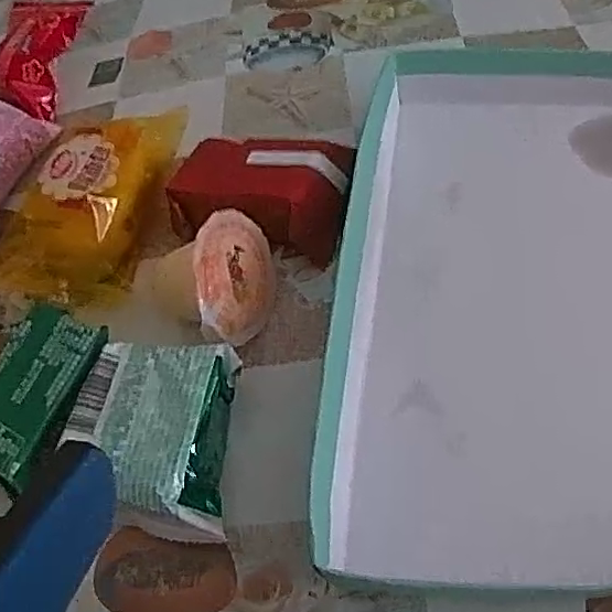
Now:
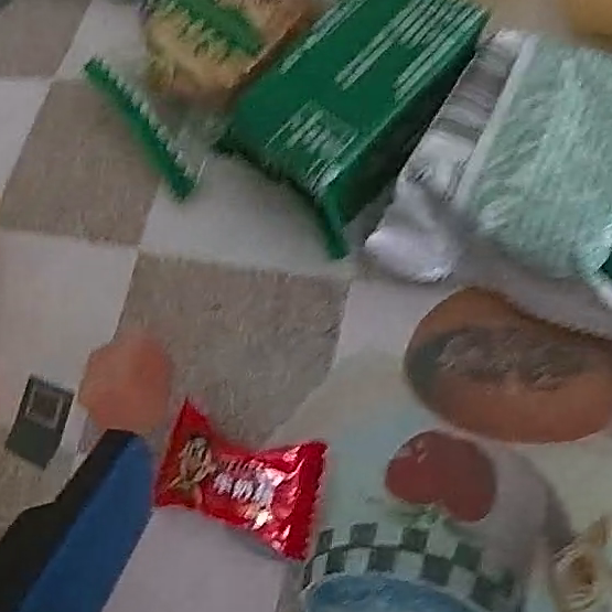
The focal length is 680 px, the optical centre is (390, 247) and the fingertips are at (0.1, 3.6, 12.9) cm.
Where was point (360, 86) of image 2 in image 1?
[27, 401]
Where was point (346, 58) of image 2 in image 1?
[17, 383]
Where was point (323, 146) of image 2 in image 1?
[8, 448]
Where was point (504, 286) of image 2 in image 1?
[137, 522]
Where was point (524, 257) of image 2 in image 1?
[130, 503]
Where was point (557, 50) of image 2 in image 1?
[143, 351]
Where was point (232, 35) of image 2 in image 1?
out of view
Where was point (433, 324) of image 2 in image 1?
[107, 556]
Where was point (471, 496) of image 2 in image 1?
out of view
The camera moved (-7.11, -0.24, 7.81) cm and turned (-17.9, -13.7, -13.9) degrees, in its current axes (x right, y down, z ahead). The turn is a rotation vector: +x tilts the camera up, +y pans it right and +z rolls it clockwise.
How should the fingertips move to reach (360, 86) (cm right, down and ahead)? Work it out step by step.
In image 1: (27, 401)
Lens distortion: too large to triangulate
Depth ≈ 16.7 cm
Right of the camera = (x − centre x) × depth ÷ focal length = (360 − 390) × 16.7 ÷ 680 = -0.7 cm
Down from the camera = (y − centre y) × depth ÷ focal length = (86 − 247) × 16.7 ÷ 680 = -4.0 cm
Offset = (right, down, depth) − fingertips = (-0.7, -4.0, 16.7) − (0.1, 3.6, 12.9) = (-0.8, -7.6, 3.8) cm
Would the fingertips close on that exact spot? no
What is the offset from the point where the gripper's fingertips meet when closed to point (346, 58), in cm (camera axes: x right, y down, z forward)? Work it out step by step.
In image 1: (17, 383)
Lens distortion: too large to triangulate
Depth ≈ 17.2 cm
Right of the camera = (x − centre x) × depth ÷ focal length = (346 − 390) × 17.2 ÷ 680 = -1.1 cm
Down from the camera = (y − centre y) × depth ÷ focal length = (58 − 247) × 17.2 ÷ 680 = -4.8 cm
Offset = (right, down, depth) − fingertips = (-1.1, -4.8, 17.2) − (0.1, 3.6, 12.9) = (-1.2, -8.4, 4.3) cm
Would the fingertips close on that exact spot? no
